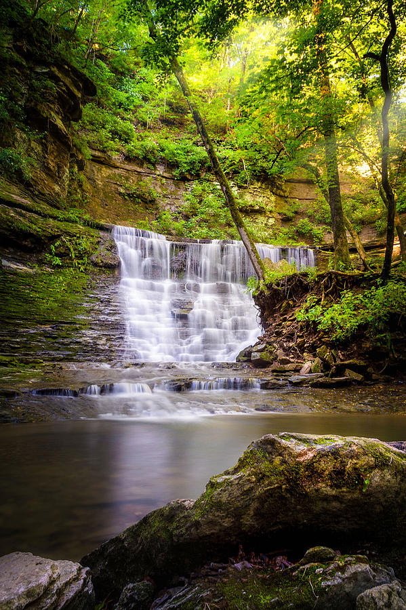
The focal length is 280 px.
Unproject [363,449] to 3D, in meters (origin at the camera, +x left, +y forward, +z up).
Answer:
(-0.70, 1.23, -0.63)

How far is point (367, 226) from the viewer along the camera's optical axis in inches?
760

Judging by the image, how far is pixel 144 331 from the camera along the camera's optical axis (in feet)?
34.7

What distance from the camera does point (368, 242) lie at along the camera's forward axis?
1719 centimetres

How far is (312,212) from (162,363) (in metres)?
17.6

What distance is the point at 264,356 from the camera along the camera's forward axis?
809cm

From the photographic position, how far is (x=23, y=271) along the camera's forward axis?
9.31m

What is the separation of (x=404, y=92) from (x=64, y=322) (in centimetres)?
1179

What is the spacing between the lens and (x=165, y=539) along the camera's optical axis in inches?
45.8

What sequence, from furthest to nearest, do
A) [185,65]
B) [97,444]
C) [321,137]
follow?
1. [185,65]
2. [321,137]
3. [97,444]

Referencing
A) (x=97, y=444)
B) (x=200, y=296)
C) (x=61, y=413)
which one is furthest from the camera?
(x=200, y=296)

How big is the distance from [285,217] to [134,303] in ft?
51.5

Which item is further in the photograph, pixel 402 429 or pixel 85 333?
pixel 85 333

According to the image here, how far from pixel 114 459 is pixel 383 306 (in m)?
6.20

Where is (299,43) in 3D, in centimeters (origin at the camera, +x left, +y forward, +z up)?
(-195, 577, 530)

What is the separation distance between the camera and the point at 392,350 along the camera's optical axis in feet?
21.2

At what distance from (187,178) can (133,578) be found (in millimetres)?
22774

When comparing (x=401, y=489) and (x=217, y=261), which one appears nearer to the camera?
(x=401, y=489)

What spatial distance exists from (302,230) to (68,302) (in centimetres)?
1788

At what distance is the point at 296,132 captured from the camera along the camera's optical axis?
8195 mm

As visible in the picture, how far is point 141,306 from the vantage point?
11922 mm

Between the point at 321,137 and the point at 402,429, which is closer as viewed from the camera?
the point at 402,429

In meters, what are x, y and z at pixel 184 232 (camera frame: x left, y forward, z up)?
(1.26, 18.95, 4.81)
